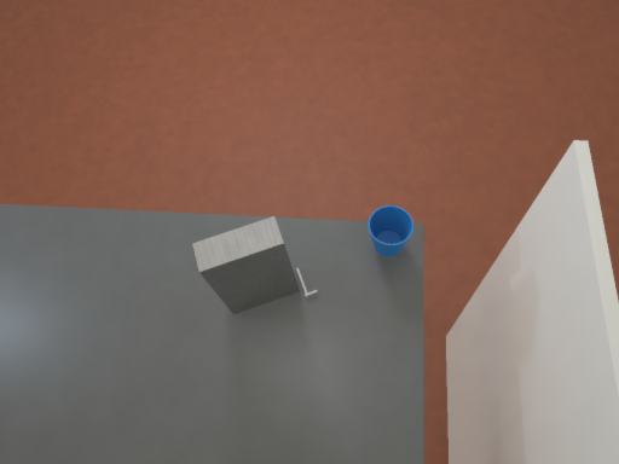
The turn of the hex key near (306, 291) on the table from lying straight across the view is 70°.
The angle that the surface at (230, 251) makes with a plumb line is 90°.
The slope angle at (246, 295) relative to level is 90°.
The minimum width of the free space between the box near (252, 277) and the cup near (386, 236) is 16.1 cm.
